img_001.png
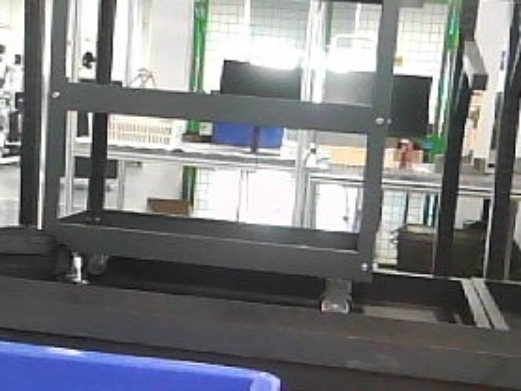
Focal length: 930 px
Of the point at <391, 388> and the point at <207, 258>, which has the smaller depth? the point at <391, 388>
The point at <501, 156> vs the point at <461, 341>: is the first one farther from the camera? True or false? true
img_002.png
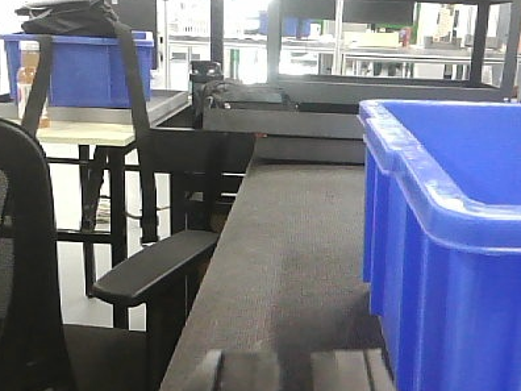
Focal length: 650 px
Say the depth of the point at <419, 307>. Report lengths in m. 0.31 m
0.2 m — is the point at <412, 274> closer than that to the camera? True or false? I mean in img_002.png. false
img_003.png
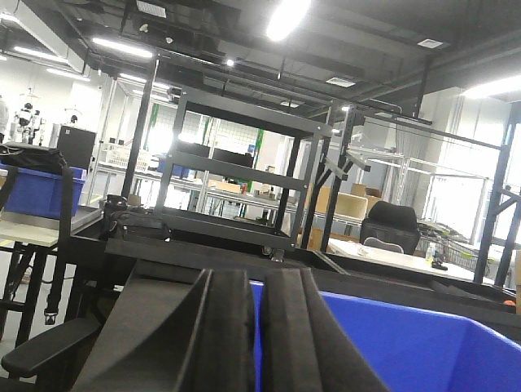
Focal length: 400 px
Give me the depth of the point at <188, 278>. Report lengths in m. 1.09 m
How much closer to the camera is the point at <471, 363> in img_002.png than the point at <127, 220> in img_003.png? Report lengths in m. 1.26 m
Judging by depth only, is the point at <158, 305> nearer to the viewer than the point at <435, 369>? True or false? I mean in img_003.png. false
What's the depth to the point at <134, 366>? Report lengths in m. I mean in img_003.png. 0.07 m
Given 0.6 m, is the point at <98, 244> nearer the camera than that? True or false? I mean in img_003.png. false
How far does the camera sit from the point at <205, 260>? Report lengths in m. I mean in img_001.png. 1.90 m
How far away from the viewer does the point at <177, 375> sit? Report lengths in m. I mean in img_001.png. 0.62 m
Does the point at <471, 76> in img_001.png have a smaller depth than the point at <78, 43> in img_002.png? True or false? false
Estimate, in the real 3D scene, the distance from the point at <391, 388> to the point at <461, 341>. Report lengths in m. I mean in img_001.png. 0.23 m
